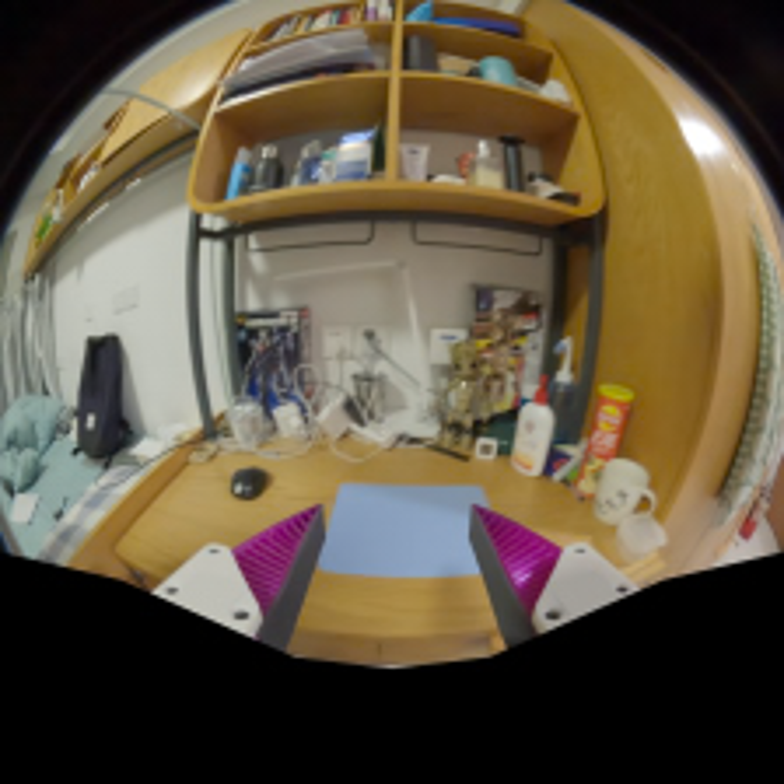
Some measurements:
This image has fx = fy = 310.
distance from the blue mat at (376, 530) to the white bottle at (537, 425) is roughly 34.5 centimetres
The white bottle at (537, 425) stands 15.6 centimetres high.
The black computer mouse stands 3.5 centimetres high.
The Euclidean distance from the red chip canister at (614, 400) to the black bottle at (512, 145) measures 51.9 centimetres.
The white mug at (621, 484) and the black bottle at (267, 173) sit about 86.0 centimetres from each other.
